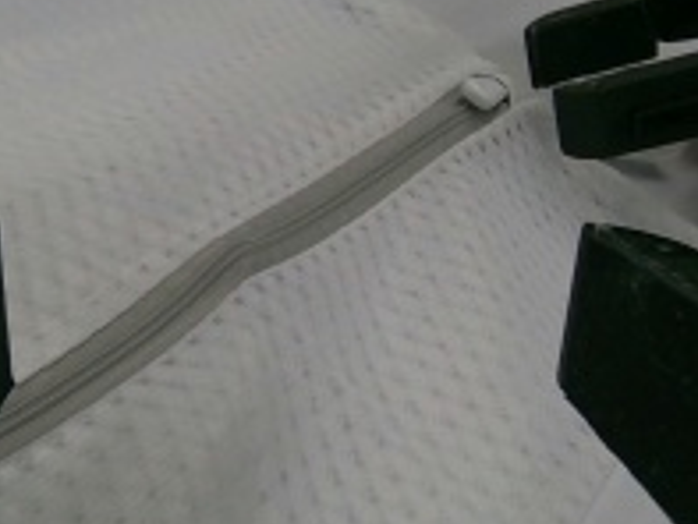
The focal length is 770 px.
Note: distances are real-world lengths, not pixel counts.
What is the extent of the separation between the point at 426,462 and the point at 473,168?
0.099 m

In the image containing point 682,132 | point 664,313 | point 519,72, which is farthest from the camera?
point 519,72

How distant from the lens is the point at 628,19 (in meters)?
0.263

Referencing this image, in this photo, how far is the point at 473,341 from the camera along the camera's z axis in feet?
0.640

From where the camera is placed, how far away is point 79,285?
158 mm

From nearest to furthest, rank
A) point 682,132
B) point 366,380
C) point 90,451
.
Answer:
1. point 90,451
2. point 366,380
3. point 682,132

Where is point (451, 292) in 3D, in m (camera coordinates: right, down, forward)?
(0.025, 0.008, 0.202)

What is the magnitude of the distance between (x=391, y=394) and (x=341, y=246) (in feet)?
0.135

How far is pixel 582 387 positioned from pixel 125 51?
169 millimetres

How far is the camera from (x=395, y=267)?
0.199 metres

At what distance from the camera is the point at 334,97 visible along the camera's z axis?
24.2 centimetres

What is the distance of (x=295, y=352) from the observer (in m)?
0.171

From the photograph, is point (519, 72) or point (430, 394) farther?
point (519, 72)

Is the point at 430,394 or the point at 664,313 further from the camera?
the point at 430,394

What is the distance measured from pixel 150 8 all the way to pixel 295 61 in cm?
5.0

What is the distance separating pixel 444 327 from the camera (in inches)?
7.64

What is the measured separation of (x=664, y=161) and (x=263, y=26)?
0.487 feet

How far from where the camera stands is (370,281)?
19.3 cm

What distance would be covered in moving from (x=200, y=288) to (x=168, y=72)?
8.2 centimetres

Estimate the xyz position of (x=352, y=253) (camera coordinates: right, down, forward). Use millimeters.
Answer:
(0, -2, 196)

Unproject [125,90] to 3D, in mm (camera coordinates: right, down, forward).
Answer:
(-62, -48, 208)

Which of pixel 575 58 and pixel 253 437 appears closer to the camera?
pixel 253 437

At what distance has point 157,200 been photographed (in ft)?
0.604
